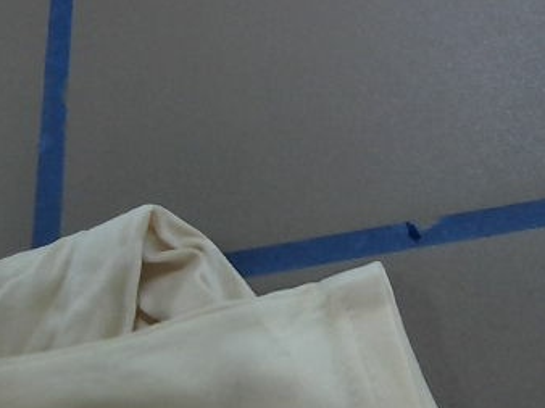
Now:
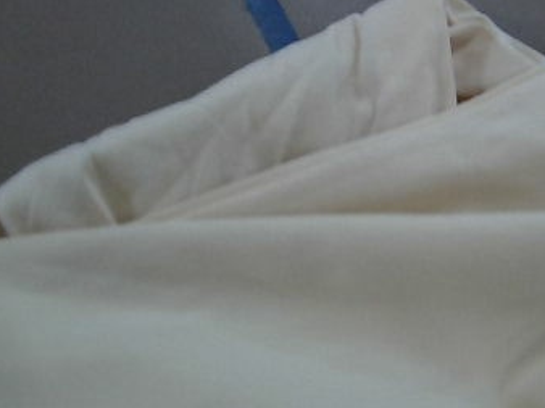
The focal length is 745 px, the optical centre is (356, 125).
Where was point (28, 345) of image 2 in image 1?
out of view
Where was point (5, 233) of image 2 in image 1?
out of view
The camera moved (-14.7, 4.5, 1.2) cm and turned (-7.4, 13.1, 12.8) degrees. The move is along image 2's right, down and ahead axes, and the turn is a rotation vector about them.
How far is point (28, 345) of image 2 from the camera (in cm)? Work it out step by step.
Match in image 1: out of view, so can't triangulate
Depth by eye ≈ 18.4 cm
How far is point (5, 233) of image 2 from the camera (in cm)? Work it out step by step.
Match in image 1: out of view, so can't triangulate
Depth by eye ≈ 20.0 cm
